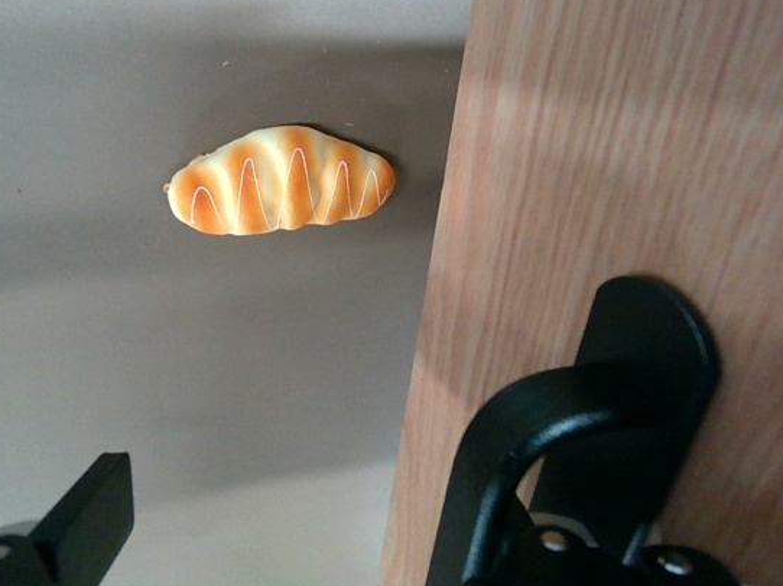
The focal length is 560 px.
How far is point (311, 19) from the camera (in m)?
0.317
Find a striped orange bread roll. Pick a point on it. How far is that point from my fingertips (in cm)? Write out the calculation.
Where the fingertips would meet: at (293, 433), depth ≈ 16.3 cm
Striped orange bread roll: at (288, 176), depth ≈ 31.5 cm
Forward = object depth - fingertip depth = 31.5 - 16.3 = 15.2 cm
Right of the fingertips ≈ -1.4 cm
Down from the fingertips ≈ -9.6 cm
Total distance = √(forward² + right² + down²) = √(15.2² + (-1.4)² + (-9.6)²) = 18.0 cm
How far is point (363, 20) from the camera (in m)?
0.325
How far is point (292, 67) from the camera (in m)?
0.326
